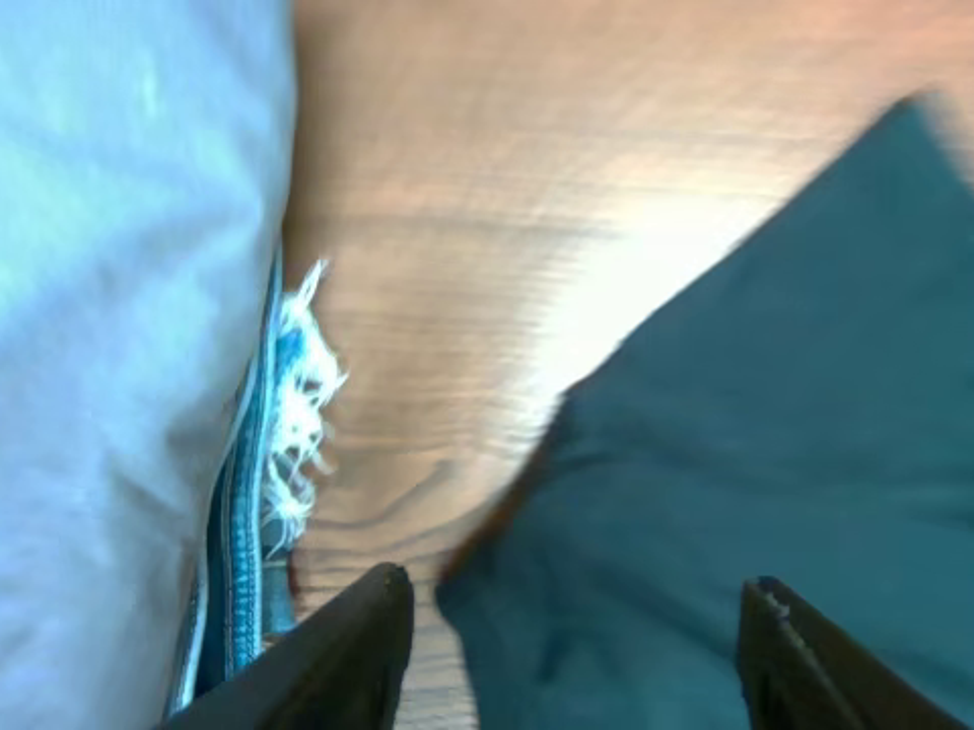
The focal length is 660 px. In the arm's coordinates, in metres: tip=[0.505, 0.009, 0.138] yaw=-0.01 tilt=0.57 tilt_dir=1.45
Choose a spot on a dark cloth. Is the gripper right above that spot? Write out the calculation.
Dark cloth: at (802, 439)
Spot straight below the gripper: (547, 503)
Error right in the picture ≈ 0.094 m
Error up in the picture ≈ 0.024 m
Picture right, in the arm's axes = (cos(yaw), sin(yaw)) = (cos(-0.01), sin(-0.01)) = (1.000, -0.010)
Picture up, in the arm's axes = (-sin(yaw), cos(yaw)) = (0.010, 1.000)
Move = error right × picture right + error up × picture up = 0.094 × (1.000, -0.010) + 0.024 × (0.010, 1.000) = (0.094, 0.023) m
Target = tip + move = (0.505, 0.009) + (0.094, 0.023) = (0.599, 0.032) m
Distance to move = √(0.094² + 0.023²) = 0.097 m
Lined up (within 0.02 m)? 0.097 ≥ 0.02, so no
